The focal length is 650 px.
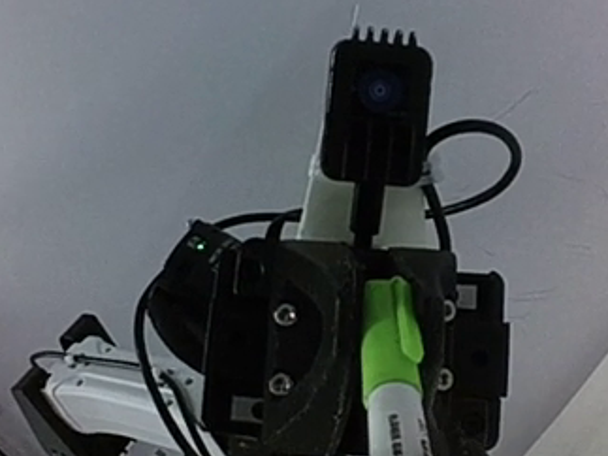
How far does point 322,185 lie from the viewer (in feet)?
0.775

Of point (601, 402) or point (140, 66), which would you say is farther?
point (140, 66)

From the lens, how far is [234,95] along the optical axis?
67.5 cm

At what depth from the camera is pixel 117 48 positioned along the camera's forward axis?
0.675 meters

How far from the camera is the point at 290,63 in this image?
668 millimetres

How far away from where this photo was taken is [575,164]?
0.664 metres

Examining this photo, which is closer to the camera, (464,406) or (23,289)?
(464,406)

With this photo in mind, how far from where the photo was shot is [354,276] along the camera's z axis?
0.492ft

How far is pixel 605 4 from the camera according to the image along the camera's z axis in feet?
2.114

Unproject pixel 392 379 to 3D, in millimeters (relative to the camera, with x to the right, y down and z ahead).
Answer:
(16, 28, 118)

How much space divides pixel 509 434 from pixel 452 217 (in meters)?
0.262

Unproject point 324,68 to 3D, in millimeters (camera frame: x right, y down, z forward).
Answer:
(21, -167, 667)

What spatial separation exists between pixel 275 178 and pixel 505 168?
9.65 inches

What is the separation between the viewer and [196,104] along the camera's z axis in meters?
0.678

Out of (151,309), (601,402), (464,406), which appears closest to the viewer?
(464,406)

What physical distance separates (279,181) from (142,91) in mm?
179

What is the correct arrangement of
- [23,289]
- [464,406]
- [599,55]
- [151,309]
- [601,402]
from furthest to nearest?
[23,289] > [599,55] > [601,402] > [151,309] > [464,406]

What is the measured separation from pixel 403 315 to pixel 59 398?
384 millimetres

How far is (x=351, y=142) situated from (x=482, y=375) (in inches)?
3.75

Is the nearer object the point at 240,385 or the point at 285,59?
the point at 240,385

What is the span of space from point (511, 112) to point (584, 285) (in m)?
0.211

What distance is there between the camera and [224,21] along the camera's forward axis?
667 mm

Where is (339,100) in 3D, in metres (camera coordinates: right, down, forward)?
(0.012, -0.044, 0.223)
